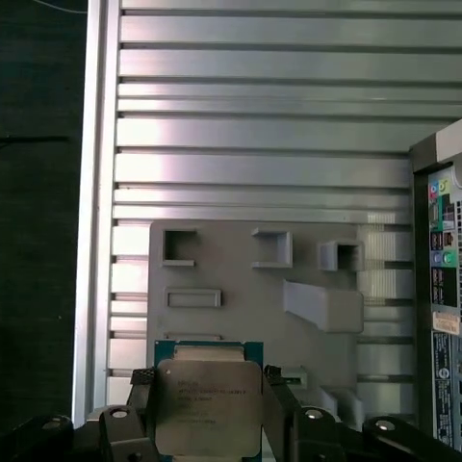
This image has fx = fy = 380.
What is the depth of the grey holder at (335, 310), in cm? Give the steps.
Real span ≈ 3.0 cm
Opposite edges: (319, 329), (325, 288)
Span in pixels = sqrt((325 - 319)^2 + (329 - 288)^2) = 41 px
Distance from the camera = focal length * real span / span in pixels = 380 * 3.0 / 41 = 27.8 cm
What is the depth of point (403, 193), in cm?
41.0
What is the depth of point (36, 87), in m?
1.305
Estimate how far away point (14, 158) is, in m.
1.284
